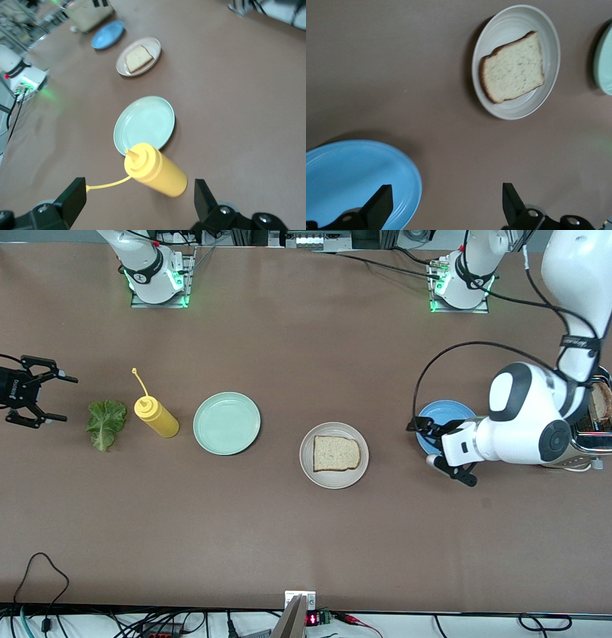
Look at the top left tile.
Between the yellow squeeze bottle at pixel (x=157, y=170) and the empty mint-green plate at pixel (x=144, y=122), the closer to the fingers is the yellow squeeze bottle.
